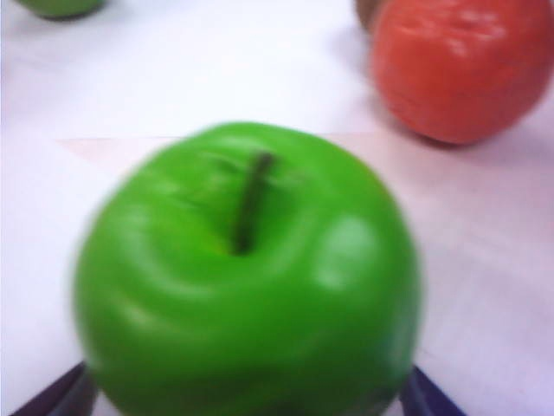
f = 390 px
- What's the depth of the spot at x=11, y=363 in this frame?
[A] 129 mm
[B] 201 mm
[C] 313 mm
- A
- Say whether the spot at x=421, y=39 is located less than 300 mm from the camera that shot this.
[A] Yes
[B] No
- A
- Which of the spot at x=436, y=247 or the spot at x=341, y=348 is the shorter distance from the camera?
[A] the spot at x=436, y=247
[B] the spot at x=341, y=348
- B
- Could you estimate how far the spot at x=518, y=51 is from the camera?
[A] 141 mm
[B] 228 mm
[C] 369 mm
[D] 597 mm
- A
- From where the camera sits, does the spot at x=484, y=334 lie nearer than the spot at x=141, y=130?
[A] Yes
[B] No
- A
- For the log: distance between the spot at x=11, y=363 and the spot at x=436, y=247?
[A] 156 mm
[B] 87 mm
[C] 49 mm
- A
